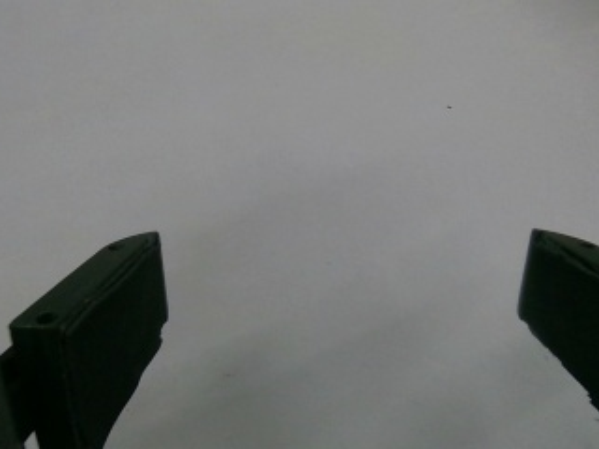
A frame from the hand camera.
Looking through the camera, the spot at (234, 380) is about 12.1 cm away.
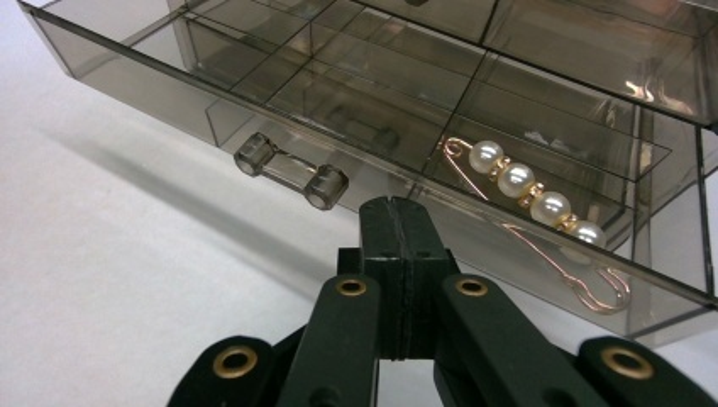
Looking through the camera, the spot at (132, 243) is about 14.5 cm away.
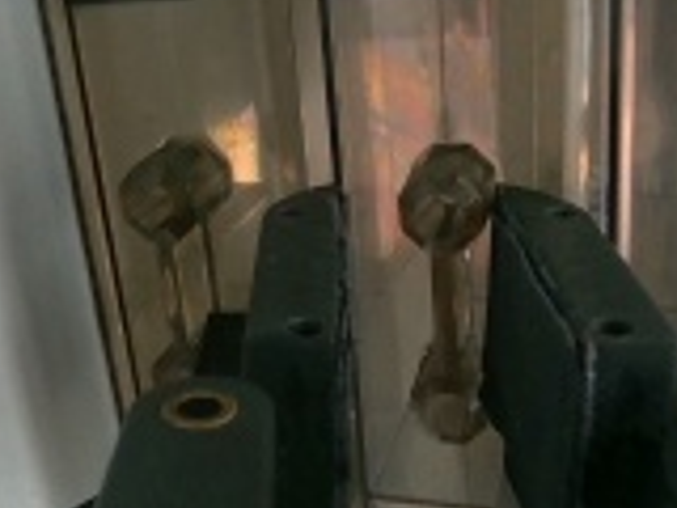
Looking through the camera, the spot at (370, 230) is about 9.4 cm away.
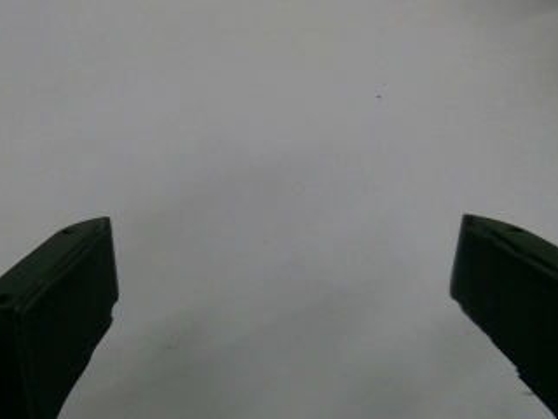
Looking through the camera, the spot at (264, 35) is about 22.7 cm away.
